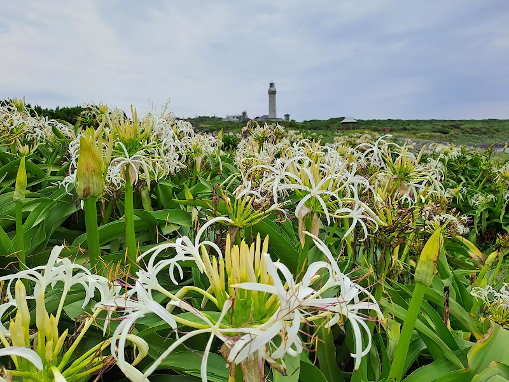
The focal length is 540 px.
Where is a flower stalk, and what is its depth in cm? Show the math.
Location: (20, 210)
Opposite edges: (20, 268), (22, 156)
Span in the image = √((22 - 20)² + (268 - 156)²) = 112 px
Physical span ≈ 19.5 cm
Depth = focal length · physical span / span in the image = 540 · 19.5 / 112 = 94.0 cm
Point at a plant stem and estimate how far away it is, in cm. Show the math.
Location: (129, 223)
Opposite edges: (126, 168), (133, 270)
Span in the image = √((133 - 126)² + (270 - 168)²) = 102 px
Physical span ≈ 18.4 cm
Depth = focal length · physical span / span in the image = 540 · 18.4 / 102 = 97.4 cm
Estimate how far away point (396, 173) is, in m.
1.120
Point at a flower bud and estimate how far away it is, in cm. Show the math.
Location: (90, 167)
Opposite edges: (89, 128), (90, 197)
Span in the image = √((90 - 89)² + (197 - 128)²) = 69 px
Physical span ≈ 10.2 cm
Depth = focal length · physical span / span in the image = 540 · 10.2 / 69 = 79.8 cm
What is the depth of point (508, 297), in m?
1.087
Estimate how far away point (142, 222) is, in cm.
119.7
